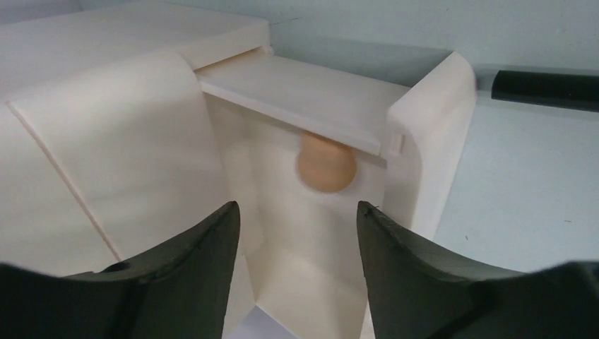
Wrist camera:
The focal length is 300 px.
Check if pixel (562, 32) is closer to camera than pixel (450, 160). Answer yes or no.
yes
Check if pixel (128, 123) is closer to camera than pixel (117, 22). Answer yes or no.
yes
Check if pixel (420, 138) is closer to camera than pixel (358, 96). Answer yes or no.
yes
